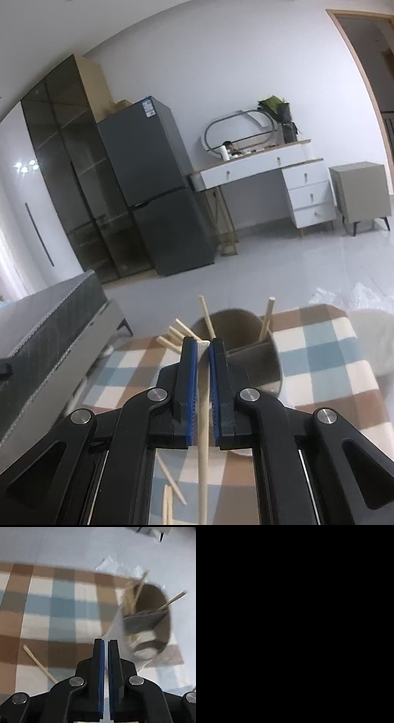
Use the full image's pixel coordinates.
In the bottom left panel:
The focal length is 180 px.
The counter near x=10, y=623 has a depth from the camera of 374 millimetres.
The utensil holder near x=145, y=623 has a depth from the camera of 333 millimetres.
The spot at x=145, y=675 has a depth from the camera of 405 millimetres.
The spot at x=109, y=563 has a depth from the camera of 1173 millimetres.
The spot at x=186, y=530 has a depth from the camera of 2425 millimetres.
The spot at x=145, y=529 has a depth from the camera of 1812 millimetres.
